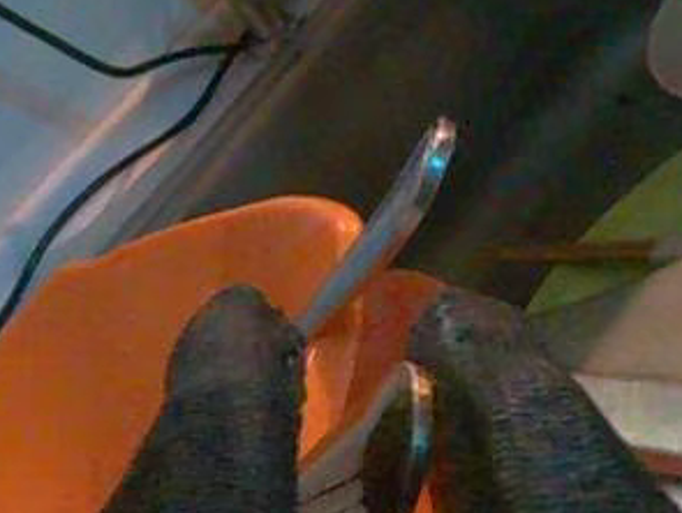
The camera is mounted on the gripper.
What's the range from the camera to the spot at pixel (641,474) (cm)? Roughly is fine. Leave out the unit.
7
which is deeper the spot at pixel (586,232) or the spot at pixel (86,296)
spot at pixel (586,232)
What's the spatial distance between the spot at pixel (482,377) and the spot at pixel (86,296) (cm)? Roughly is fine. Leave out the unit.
23
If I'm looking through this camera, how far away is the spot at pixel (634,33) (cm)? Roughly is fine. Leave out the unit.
63
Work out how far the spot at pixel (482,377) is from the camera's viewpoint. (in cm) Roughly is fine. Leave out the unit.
8
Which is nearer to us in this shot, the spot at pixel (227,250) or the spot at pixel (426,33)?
spot at pixel (227,250)
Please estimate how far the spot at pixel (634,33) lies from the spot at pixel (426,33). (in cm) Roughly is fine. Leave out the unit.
15
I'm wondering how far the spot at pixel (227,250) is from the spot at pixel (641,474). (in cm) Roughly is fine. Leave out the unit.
19
